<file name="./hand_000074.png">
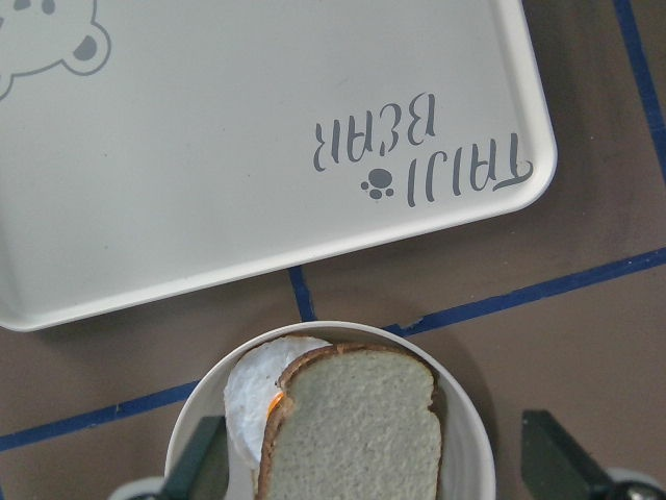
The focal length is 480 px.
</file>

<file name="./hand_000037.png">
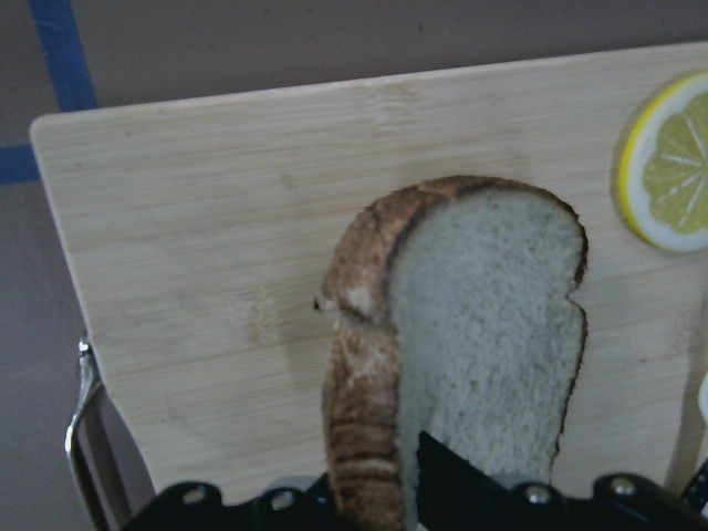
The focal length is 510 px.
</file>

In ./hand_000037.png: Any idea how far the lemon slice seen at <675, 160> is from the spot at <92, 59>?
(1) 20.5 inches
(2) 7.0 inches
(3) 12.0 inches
(2) 7.0 inches
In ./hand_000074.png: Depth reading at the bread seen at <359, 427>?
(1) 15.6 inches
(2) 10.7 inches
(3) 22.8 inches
(2) 10.7 inches
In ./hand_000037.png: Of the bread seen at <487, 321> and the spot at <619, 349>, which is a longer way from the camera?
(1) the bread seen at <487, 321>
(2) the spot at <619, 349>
(2) the spot at <619, 349>
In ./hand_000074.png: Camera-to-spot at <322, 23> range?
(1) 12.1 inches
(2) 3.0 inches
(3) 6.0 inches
(1) 12.1 inches
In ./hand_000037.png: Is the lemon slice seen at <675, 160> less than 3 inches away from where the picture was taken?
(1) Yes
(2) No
(2) No
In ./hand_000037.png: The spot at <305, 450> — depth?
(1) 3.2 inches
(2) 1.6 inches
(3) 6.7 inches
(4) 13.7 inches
(3) 6.7 inches
